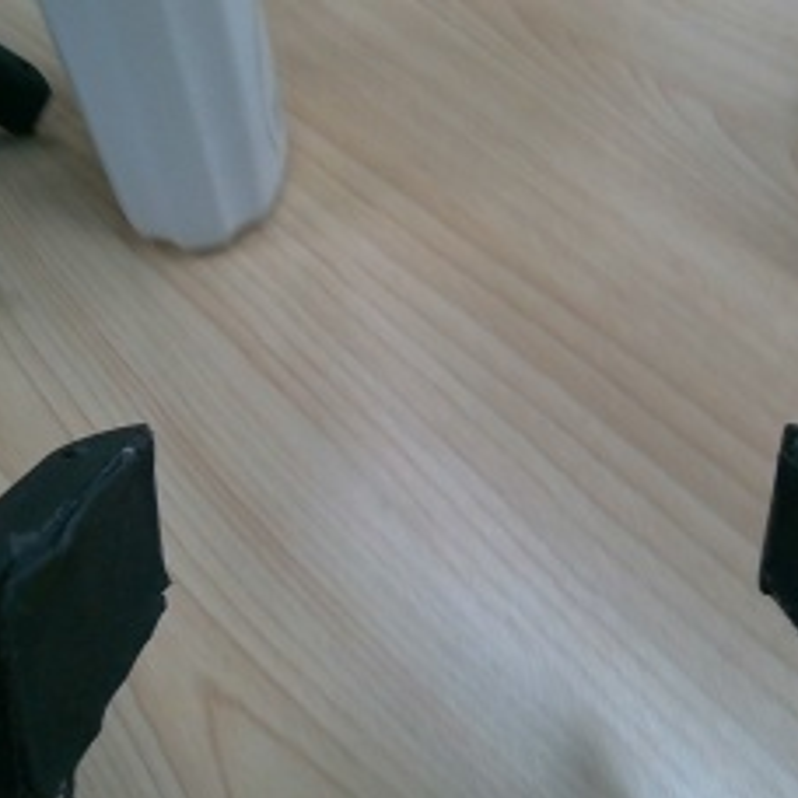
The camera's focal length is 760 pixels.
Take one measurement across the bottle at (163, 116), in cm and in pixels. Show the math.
Real size: about 5.2 cm
Edge pixels: (89, 132), (277, 93)
Size in the image = sqrt((277 - 89)^2 + (132 - 93)^2) = 192 px
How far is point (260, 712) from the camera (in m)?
0.155
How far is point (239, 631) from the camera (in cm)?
16.5
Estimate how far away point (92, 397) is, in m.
0.201
